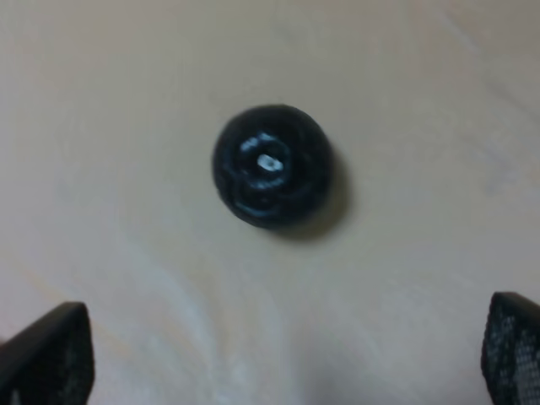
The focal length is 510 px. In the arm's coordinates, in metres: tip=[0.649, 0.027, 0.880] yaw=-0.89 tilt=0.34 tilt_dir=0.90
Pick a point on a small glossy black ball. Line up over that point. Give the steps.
Small glossy black ball: at (272, 164)
Going straight down, the gripper lands at: (298, 245)
Offset right in the picture ≈ -0.010 m
Offset up in the picture ≈ 0.043 m
Picture right, in the arm's axes = (cos(yaw), sin(yaw)) = (cos(-0.89), sin(-0.89)) = (0.629, -0.777)
Picture up, in the arm's axes = (-sin(yaw), cos(yaw)) = (0.777, 0.629)
Move = offset right × picture right + offset up × picture up = -0.010 × (0.629, -0.777) + 0.043 × (0.777, 0.629) = (0.027, 0.035) m
New position = tip + move = (0.649, 0.027) + (0.027, 0.035) = (0.676, 0.062) m
Length of the move = √(0.027² + 0.035²) = 0.044 m
Already lined up (within 0.02 m)? 0.044 ≥ 0.02, so no
